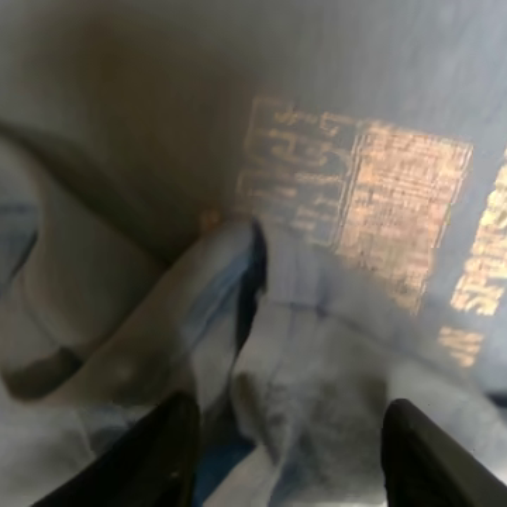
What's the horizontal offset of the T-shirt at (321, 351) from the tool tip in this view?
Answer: right by 7 mm
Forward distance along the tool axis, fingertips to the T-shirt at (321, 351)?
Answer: 12 mm
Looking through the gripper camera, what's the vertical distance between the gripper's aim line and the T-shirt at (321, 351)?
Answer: up by 8 mm
